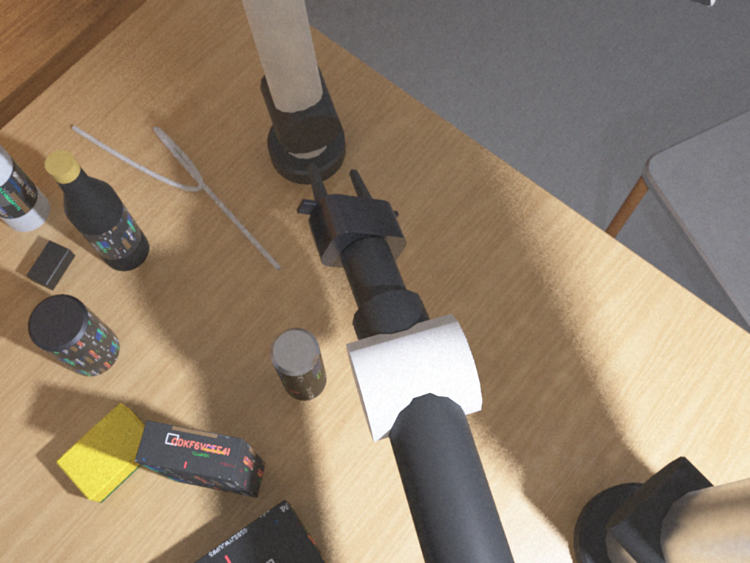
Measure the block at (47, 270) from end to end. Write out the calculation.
Real span ≈ 5.5 cm
Edges: (38, 284), (63, 246)
Apparent span = √((63 − 38)² + (284 − 246)²) = 45 px
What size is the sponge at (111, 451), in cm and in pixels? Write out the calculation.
Real span ≈ 9.7 cm
Edges: (75, 485), (142, 423)
Apparent span = √((142 − 75)² + (485 − 423)²) = 91 px
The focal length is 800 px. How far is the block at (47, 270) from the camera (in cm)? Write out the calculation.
Distance = focal length × real span / apparent span = 800 × 5.5 / 45 = 97.8 cm
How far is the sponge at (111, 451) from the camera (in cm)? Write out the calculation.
Distance = focal length × real span / apparent span = 800 × 9.7 / 91 = 85.3 cm
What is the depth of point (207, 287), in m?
1.02
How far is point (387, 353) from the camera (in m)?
0.66
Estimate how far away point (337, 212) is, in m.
0.76
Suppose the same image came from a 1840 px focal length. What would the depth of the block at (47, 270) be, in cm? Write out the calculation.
Distance = focal length × real span / apparent span = 1840 × 5.5 / 45 = 224.9 cm
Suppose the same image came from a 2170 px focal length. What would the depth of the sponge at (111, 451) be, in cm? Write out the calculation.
Distance = focal length × real span / apparent span = 2170 × 9.7 / 91 = 231.3 cm
